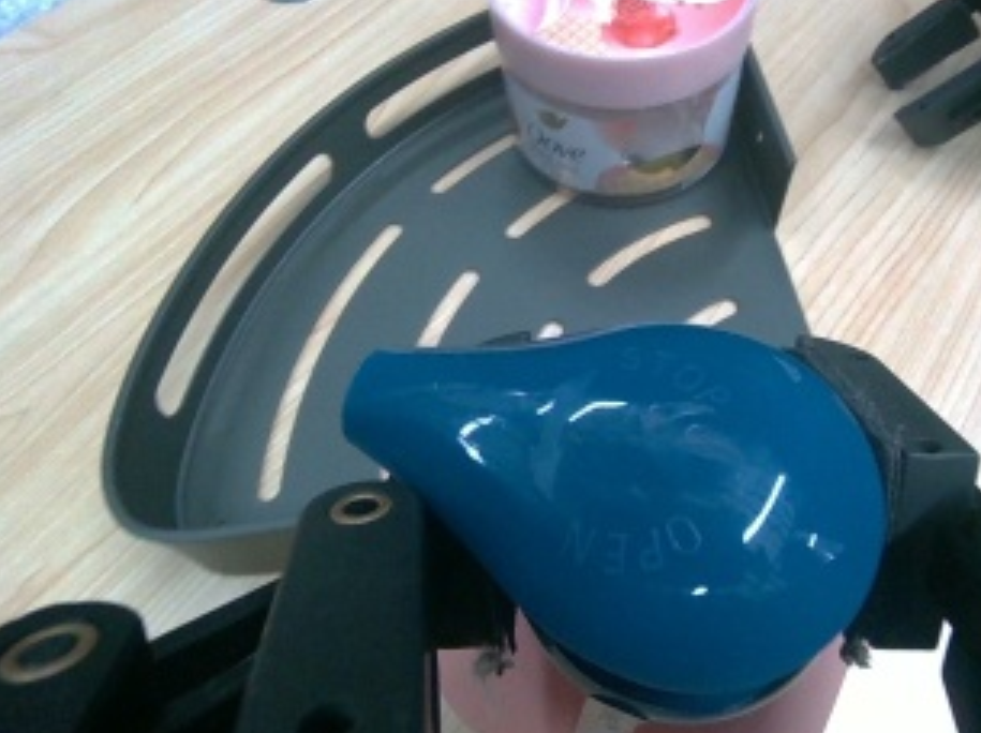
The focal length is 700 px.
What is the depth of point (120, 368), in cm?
25.4
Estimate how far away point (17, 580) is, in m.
0.218
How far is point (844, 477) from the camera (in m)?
0.072
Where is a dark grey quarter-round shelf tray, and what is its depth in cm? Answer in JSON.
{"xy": [397, 239], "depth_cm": 27.8}
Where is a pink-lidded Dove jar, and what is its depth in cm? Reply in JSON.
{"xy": [619, 53], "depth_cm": 22.4}
